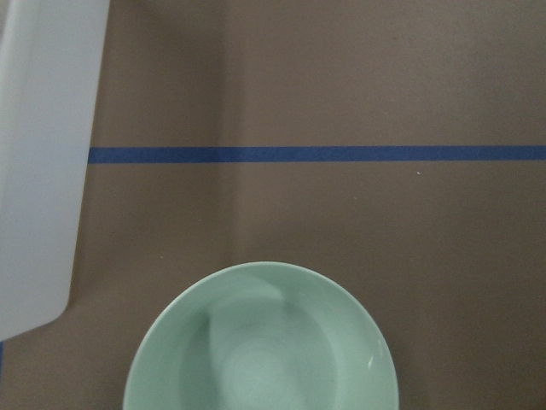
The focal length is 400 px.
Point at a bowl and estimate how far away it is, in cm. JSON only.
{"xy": [264, 335], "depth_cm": 21.8}
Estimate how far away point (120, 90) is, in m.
0.24
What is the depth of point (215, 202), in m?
0.23
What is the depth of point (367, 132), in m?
0.25
